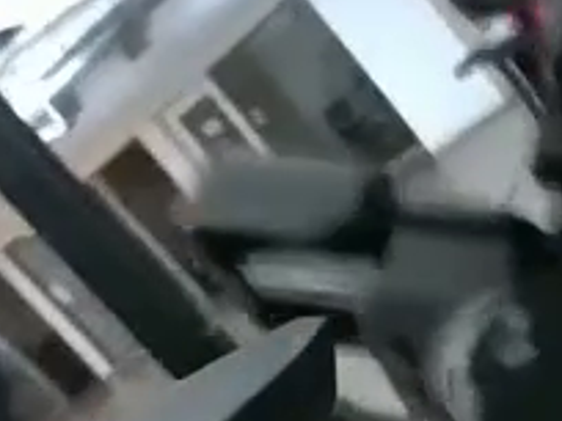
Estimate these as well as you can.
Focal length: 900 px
What is the depth value of the point at [337, 6]?
515.3 cm
Judging from the image, how far is the point at [337, 6] from the point at [453, 260]?
515.3 cm
Depth to the point at [502, 257], please.
14.5 cm
Between the point at [409, 37] and the point at [158, 301], which is at greater depth?
the point at [409, 37]
Estimate the real-world distance between the point at [326, 400] and the point at [106, 111].
528.8 cm
Any idea how far the point at [502, 257] is from the point at [158, 301]?
48.8 cm
From this vantage point, how far off is the point at [326, 400]?
10.4 cm
Depth reading at the point at [453, 260]?
14.5 cm
